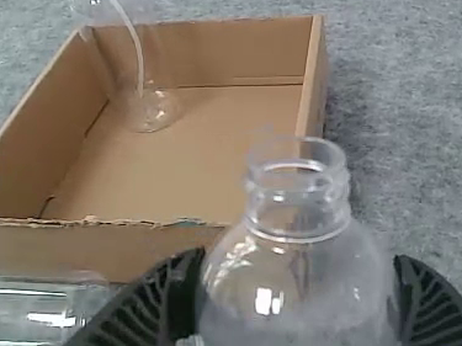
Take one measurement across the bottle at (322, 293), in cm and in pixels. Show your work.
Real size: about 4.2 cm
Opposite edges: (197, 293), (397, 293)
Apparent size = 397 - 197 = 200 px
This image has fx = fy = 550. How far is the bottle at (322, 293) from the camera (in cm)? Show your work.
Distance = focal length * real size / apparent size = 550 * 4.2 / 200 = 11.6 cm
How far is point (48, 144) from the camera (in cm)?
31.0
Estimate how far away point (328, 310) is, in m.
0.109
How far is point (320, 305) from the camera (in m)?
0.109
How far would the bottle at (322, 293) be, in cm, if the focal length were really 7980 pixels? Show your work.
Distance = focal length * real size / apparent size = 7980 * 4.2 / 200 = 167.6 cm
